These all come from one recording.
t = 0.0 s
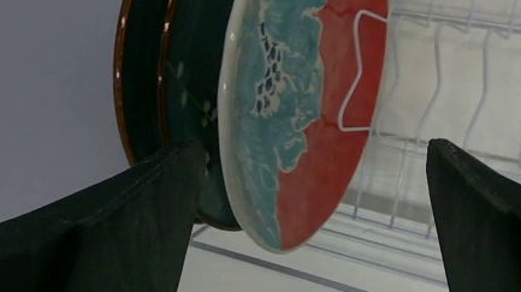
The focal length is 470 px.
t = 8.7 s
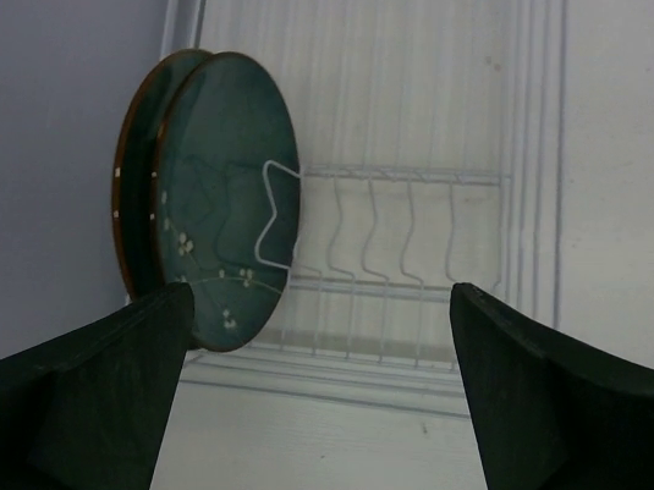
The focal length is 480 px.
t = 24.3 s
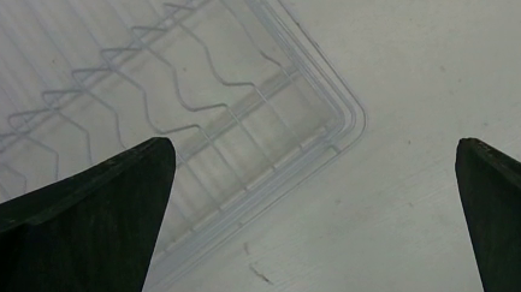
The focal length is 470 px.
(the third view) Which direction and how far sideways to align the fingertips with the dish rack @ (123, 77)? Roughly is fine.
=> 19 cm left.
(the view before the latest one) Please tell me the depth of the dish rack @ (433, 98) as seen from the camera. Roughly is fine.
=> 46 cm.
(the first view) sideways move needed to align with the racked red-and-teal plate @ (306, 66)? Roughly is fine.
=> 1 cm left.
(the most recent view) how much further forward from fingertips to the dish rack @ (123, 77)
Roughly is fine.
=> 21 cm.
